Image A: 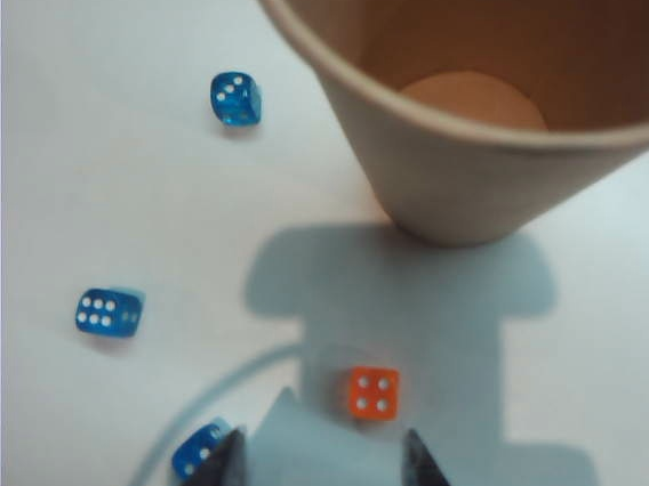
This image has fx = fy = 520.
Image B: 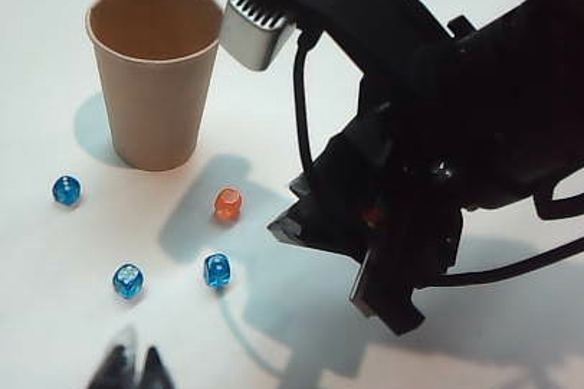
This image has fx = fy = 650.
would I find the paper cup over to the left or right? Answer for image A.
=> Right.
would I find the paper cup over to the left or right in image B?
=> Left.
